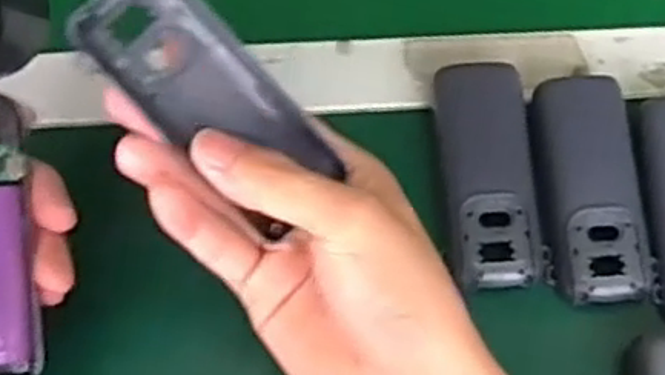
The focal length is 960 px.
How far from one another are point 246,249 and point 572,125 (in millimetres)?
167

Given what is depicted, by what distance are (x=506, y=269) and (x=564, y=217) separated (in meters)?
0.036

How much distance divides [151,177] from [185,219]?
0.066 feet

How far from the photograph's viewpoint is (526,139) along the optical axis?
434 mm

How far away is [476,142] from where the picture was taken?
1.423 ft

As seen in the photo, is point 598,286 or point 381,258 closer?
point 381,258

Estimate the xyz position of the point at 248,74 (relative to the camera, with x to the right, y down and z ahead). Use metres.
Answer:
(-0.031, -0.041, 0.356)

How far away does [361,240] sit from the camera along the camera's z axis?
31.6 cm

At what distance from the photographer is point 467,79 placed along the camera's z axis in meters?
0.445

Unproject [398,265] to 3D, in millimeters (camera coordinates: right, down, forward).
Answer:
(22, 26, 319)

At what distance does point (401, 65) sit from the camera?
46.3cm

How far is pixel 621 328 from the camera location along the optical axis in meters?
0.411

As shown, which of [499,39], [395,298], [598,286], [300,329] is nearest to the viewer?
[395,298]

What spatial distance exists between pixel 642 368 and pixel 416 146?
14.0 cm

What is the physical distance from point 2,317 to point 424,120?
0.201m

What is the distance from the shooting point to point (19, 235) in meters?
0.365

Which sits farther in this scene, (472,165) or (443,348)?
(472,165)

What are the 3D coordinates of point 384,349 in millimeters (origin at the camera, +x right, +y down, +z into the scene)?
(18, 55, 322)

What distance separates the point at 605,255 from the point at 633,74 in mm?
110

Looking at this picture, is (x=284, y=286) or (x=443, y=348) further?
(x=284, y=286)

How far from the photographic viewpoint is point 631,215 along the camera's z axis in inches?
16.25

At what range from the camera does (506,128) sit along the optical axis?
43.7 centimetres

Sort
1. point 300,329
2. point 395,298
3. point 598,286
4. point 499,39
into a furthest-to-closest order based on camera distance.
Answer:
1. point 499,39
2. point 598,286
3. point 300,329
4. point 395,298
